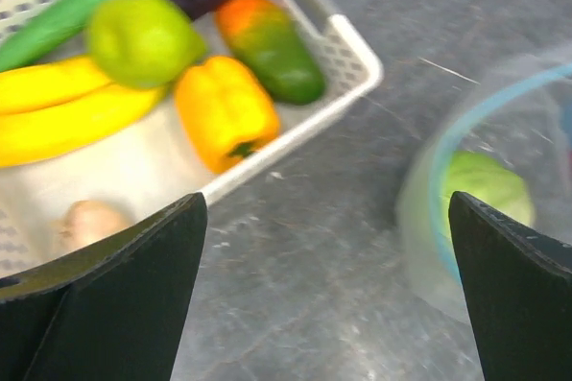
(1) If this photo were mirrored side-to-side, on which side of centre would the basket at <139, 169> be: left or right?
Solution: Right
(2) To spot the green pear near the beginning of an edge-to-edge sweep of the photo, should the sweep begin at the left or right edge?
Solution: Left
